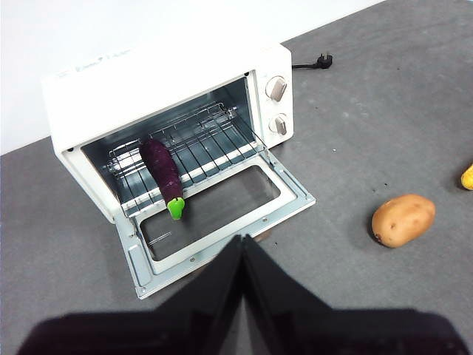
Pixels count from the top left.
would the purple eggplant be more than 60 millimeters across
Format: JSON

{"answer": false}

would the potato at pixel (x=406, y=216) be more than 100 millimeters across
Format: JSON

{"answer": false}

The potato at pixel (x=406, y=216), length end to end in mm? Format: JSON

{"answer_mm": 90}

